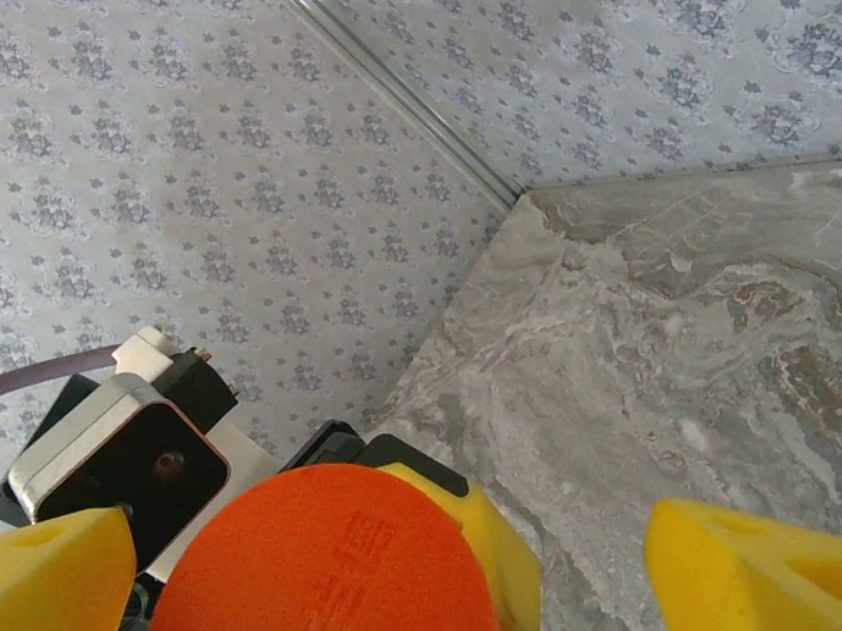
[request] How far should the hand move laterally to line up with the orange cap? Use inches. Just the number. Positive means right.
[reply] -0.3
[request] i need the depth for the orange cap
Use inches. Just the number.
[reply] 3.1
